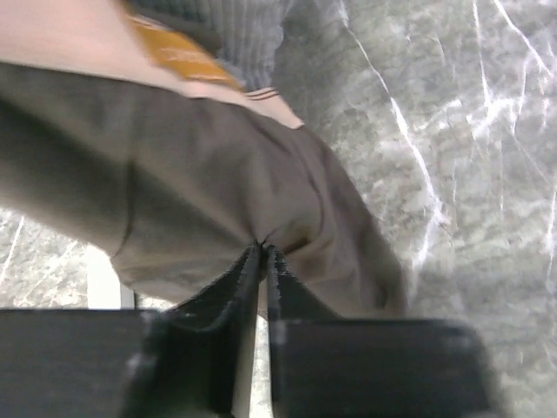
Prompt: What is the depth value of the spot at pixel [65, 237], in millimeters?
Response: 330 mm

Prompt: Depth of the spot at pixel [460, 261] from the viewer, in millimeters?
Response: 223 mm

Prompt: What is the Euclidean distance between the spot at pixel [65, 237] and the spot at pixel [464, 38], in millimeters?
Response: 388 mm

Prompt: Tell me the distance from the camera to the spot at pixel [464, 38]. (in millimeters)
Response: 254 mm

